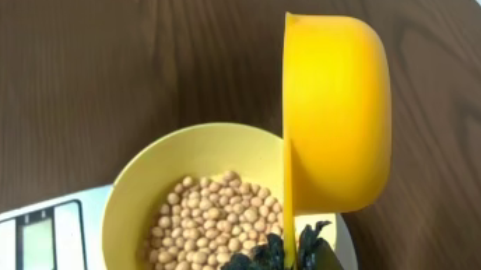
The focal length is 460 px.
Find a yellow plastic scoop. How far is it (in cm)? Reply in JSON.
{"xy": [337, 125], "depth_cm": 10.3}
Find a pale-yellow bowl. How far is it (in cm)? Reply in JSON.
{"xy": [207, 148], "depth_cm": 27.4}
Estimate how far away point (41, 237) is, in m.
0.279
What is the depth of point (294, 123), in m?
0.102
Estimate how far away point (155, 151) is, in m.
0.255
